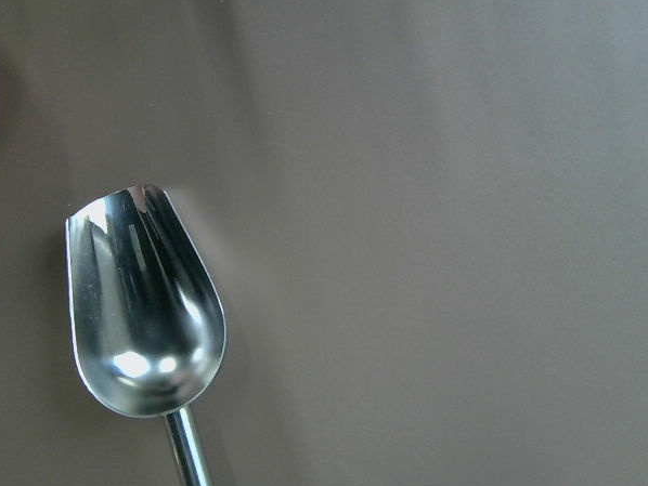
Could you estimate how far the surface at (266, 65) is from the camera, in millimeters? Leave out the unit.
345

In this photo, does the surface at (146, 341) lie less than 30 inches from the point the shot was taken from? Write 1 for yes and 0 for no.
1

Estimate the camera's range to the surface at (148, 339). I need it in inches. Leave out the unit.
13.0

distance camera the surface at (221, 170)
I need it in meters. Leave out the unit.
0.350

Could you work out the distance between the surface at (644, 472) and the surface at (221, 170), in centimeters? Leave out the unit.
37.4

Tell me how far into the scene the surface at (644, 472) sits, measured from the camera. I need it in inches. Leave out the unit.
14.3

